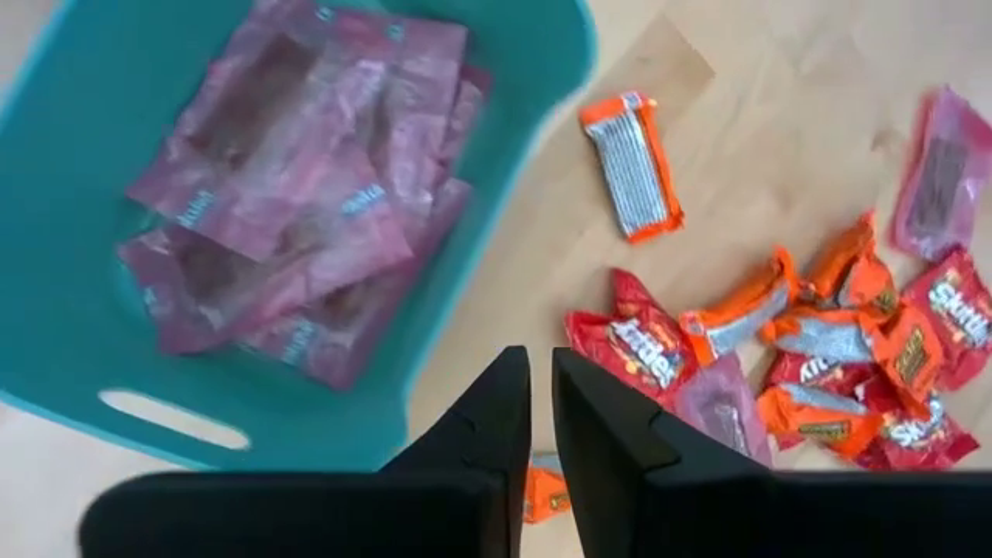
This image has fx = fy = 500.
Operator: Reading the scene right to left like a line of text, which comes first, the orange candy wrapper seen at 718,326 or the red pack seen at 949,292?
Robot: the red pack
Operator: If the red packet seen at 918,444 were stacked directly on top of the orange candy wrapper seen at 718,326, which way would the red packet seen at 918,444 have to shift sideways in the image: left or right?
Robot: left
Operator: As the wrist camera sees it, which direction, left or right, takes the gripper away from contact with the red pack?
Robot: left
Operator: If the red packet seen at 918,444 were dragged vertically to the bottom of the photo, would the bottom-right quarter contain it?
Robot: yes
